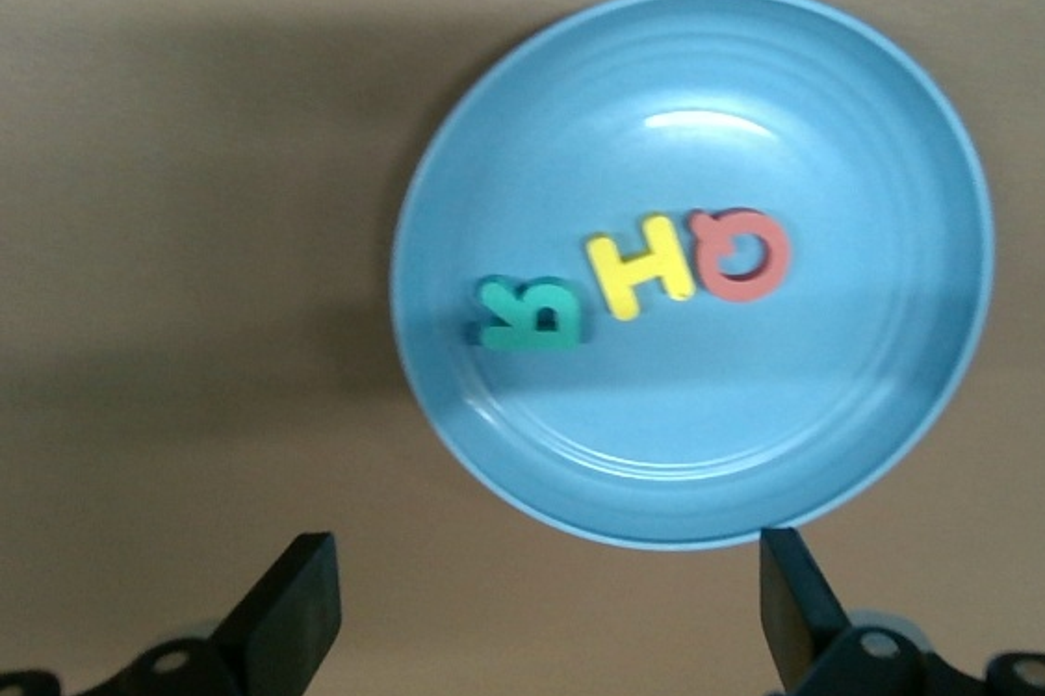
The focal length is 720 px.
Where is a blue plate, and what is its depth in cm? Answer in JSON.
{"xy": [698, 422], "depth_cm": 27.3}
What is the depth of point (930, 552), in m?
0.307
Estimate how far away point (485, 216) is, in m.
0.240
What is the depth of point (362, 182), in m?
0.241
